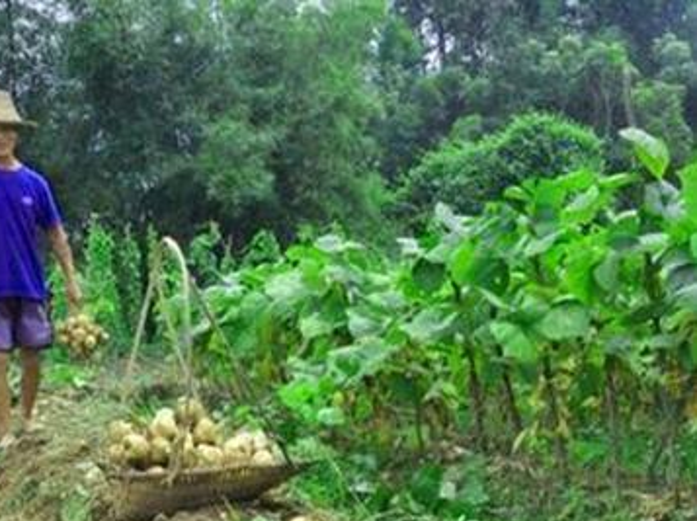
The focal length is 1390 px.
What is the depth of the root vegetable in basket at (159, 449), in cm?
406.2
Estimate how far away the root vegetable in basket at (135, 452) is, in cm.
406.2
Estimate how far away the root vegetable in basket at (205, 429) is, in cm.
413.3
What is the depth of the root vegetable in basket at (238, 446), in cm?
405.9
